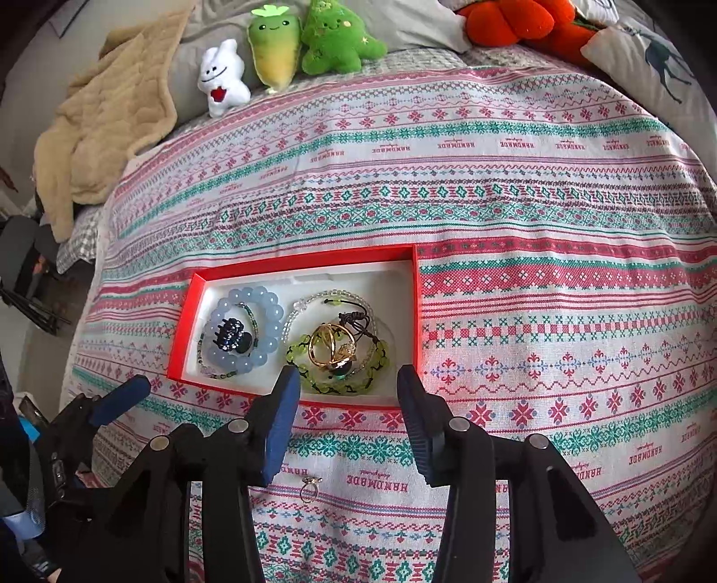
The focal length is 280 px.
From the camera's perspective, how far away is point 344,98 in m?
0.29

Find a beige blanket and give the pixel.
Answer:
(103, 125)

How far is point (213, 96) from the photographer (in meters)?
0.42

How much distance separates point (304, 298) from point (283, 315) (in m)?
0.02

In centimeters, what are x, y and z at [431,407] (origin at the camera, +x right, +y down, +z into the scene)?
(2.7, 3.5, 8.5)

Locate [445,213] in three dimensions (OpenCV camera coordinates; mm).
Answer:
(79, -74, 212)

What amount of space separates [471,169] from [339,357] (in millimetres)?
222

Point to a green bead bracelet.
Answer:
(295, 354)

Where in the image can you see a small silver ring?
(309, 486)

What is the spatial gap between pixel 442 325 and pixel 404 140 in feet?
0.69

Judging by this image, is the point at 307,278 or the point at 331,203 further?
the point at 331,203

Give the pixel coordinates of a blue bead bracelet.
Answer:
[268, 305]

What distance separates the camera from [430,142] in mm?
252

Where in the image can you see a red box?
(183, 332)

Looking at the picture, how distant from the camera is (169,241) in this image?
0.957ft

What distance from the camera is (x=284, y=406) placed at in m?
0.09

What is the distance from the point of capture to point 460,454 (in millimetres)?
62

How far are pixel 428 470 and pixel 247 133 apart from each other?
17.10 inches

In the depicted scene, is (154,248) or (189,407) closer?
(189,407)

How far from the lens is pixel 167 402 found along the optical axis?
0.679 ft

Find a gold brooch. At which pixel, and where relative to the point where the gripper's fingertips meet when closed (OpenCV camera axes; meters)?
(331, 345), offset (-0.012, -0.012, 0.025)

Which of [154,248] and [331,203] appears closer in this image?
[331,203]

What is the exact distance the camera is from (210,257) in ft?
0.87
